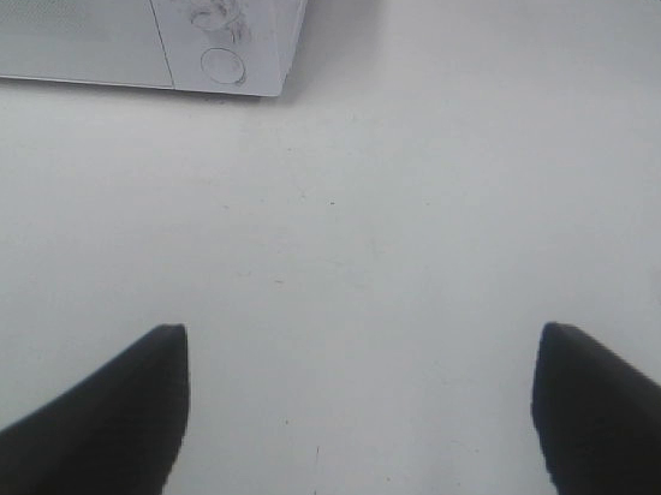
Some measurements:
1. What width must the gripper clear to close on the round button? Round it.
approx. 0.03 metres
